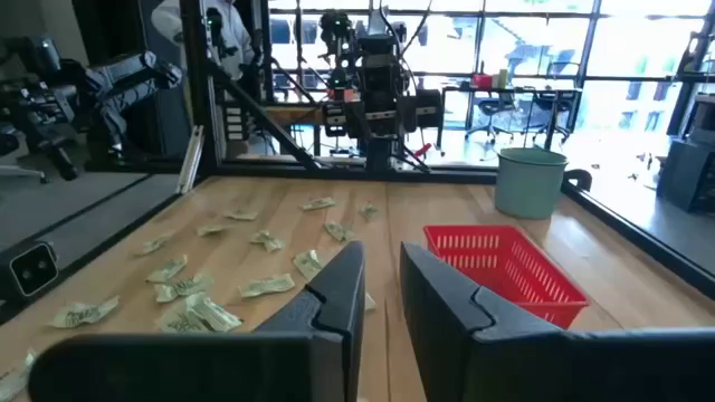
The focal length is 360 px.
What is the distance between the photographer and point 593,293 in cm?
40.6

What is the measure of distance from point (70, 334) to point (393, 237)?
0.376 metres

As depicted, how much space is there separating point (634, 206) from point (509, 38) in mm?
2149

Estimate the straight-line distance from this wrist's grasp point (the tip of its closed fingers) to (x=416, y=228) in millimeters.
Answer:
453

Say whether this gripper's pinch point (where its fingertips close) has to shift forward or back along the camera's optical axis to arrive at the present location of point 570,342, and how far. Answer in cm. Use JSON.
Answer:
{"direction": "back", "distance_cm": 7.4}

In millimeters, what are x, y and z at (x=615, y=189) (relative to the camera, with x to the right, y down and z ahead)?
(2451, -95, 3414)

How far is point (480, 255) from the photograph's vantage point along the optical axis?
0.435m

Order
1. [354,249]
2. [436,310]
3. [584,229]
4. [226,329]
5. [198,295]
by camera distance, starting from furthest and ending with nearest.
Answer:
[584,229]
[198,295]
[226,329]
[354,249]
[436,310]

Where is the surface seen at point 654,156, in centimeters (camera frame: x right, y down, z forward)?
(293.6, -41.7, 354.8)

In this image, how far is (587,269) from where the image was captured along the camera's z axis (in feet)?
1.481

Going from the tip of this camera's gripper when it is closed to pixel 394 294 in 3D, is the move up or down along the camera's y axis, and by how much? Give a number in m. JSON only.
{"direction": "down", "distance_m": 0.085}

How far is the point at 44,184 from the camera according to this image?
3.250 meters

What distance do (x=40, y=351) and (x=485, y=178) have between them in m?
0.723

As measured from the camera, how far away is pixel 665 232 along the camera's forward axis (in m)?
2.546

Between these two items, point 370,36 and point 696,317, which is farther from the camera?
point 370,36

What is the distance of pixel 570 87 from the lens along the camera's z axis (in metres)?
3.966

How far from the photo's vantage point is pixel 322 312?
2.58 inches

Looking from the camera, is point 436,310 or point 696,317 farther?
point 696,317

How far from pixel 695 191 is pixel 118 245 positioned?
12.578 ft

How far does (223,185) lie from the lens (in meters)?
0.722

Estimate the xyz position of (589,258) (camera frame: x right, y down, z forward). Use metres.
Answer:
(0.309, 0.078, 0.478)

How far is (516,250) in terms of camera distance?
0.416m

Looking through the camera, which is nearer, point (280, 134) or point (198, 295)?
point (198, 295)

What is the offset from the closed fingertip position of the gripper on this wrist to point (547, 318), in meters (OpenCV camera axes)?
(0.151, 0.082, 0.195)

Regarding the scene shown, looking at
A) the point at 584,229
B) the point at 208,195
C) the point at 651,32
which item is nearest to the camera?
the point at 584,229

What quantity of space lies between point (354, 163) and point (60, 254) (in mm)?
532

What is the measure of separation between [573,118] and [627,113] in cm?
53.6
